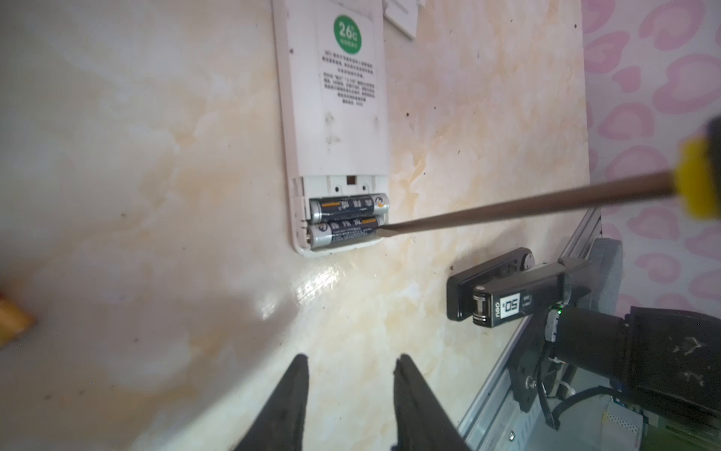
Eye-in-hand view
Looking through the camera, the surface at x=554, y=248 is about 0.340 meters away.
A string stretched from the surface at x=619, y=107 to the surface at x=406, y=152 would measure 0.503 meters.
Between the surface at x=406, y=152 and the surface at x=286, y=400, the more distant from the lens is the surface at x=406, y=152.
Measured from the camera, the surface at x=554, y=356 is 0.291 meters away.
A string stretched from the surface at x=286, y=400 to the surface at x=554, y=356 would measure 0.350 meters.
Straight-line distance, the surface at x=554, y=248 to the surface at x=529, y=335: 0.132 meters.
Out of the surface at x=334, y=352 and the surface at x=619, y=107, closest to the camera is the surface at x=334, y=352.
